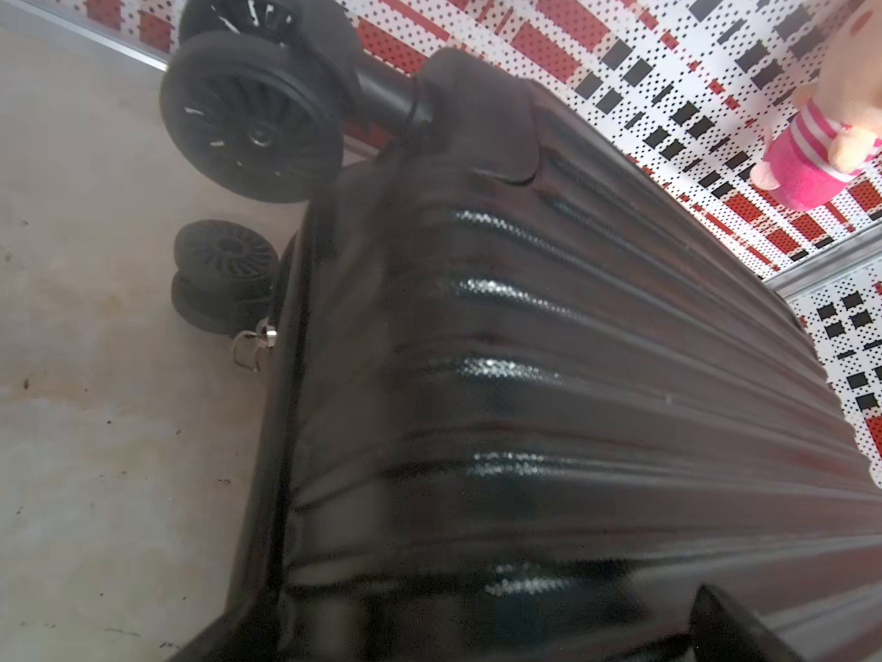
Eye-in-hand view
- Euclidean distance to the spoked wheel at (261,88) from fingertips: 14.9 cm.
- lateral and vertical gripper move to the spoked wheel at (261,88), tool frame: 6.6 cm left, 10.0 cm up.
